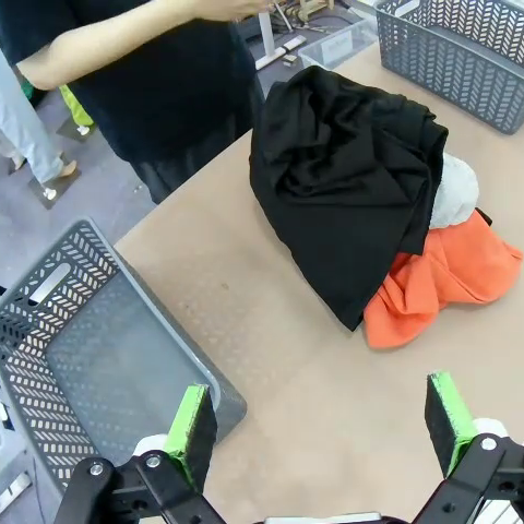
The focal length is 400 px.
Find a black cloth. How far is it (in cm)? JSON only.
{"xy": [345, 161], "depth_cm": 37.7}
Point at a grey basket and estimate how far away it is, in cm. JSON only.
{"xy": [95, 365], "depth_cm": 47.2}
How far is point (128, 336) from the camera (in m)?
0.486
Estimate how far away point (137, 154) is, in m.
0.784
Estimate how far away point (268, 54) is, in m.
2.022
